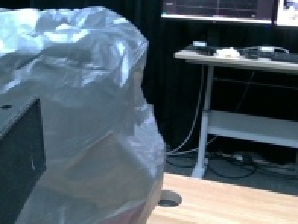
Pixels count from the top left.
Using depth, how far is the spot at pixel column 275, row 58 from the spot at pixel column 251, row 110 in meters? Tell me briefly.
Looks like 0.55 m.
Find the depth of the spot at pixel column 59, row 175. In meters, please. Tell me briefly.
0.14 m from the camera.
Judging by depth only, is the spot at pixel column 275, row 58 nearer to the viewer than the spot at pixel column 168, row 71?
yep
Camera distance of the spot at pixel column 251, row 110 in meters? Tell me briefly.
Its depth is about 2.01 m.
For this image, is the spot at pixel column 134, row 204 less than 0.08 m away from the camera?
nope
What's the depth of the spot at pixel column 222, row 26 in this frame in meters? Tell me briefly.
Close to 1.94 m.
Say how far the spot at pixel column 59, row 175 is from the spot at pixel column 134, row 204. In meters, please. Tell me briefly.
Straight line: 0.05 m.
